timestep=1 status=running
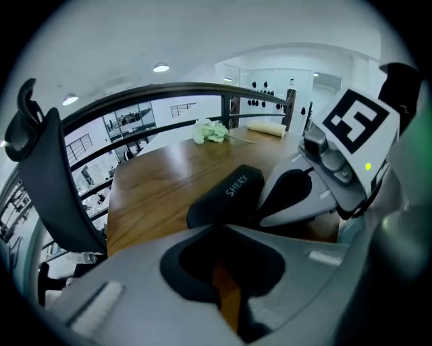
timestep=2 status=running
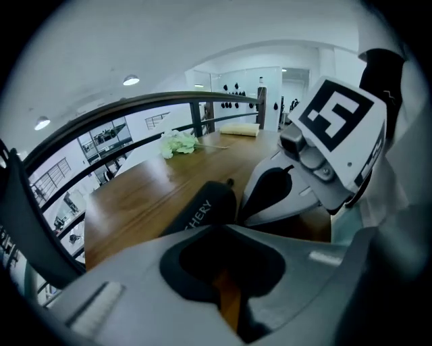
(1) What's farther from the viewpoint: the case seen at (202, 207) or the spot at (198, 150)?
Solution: the spot at (198, 150)
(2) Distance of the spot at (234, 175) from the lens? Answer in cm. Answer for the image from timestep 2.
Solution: about 25.6 cm
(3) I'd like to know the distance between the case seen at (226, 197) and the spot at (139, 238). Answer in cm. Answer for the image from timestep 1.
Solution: about 15.6 cm
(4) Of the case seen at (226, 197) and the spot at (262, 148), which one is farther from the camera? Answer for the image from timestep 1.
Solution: the spot at (262, 148)
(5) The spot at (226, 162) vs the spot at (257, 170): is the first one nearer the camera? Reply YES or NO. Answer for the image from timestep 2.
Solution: NO
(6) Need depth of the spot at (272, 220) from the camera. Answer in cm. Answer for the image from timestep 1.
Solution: about 11.0 cm
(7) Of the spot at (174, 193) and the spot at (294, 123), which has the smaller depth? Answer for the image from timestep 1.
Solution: the spot at (174, 193)
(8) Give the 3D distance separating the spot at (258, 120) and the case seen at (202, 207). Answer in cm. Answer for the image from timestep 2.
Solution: about 199.5 cm
